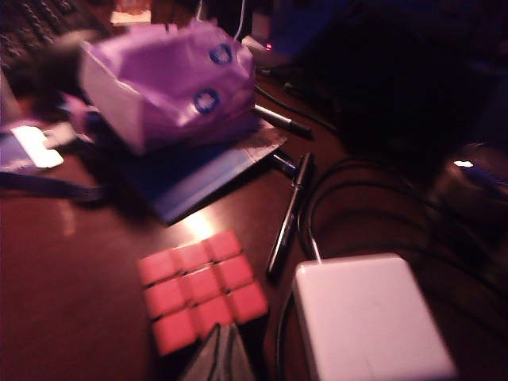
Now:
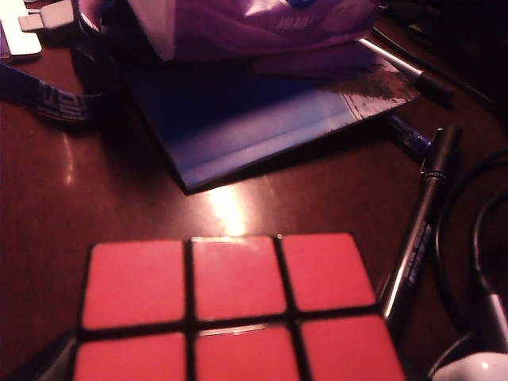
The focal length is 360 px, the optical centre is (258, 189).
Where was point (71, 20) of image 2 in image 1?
[75, 138]
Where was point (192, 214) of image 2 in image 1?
[172, 236]
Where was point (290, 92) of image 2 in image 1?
[212, 155]
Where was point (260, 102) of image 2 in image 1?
[197, 165]
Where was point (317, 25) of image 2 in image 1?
[220, 115]
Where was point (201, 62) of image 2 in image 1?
[158, 149]
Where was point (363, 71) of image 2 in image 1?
[253, 131]
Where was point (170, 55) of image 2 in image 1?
[141, 152]
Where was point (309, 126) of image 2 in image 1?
[227, 173]
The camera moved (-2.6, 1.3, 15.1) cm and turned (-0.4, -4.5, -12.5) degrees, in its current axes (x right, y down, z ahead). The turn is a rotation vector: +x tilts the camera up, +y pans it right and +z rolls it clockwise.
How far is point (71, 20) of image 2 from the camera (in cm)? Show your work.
In image 1: (75, 138)
Lens distortion: small
With the camera's turn undone = (75, 138) rotated by (0.4, 4.5, 12.5) degrees = (124, 103)
Disparity in y = 103 - 20 = 83 px
Pixels from centre = 103 - 189 = -86 px
Depth = (focal length * move down - pixels from centre * move ahead) / disparity = (360 * 1.3 - (-86) * 15.1) / 83 = (468 - (-1298.6)) / 83 = 1766.6 / 83 = 21.3 cm
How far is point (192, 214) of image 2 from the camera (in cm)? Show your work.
In image 1: (172, 236)
Lens distortion: small
With the camera's turn undone = (172, 236) rotated by (0.4, 4.5, 12.5) degrees = (194, 216)
Disparity in x = 194 - 192 = 2 px, too small to triangulate
Estimated depth ≈ 15.4 cm
